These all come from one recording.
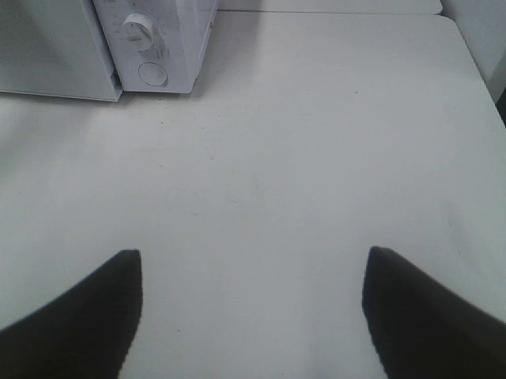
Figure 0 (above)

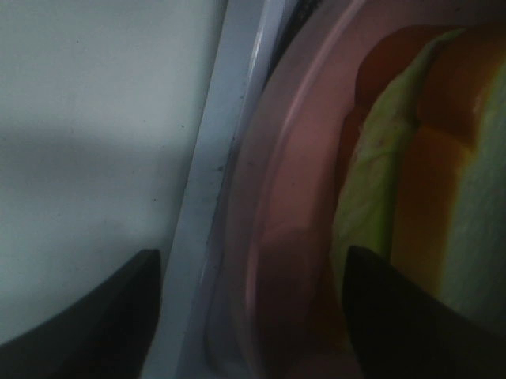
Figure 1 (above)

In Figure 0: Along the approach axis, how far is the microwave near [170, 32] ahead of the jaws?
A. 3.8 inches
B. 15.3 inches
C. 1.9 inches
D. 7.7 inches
B.
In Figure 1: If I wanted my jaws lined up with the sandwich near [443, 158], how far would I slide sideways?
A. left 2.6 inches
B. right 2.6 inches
B.
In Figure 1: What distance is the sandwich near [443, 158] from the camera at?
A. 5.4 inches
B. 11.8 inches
A.
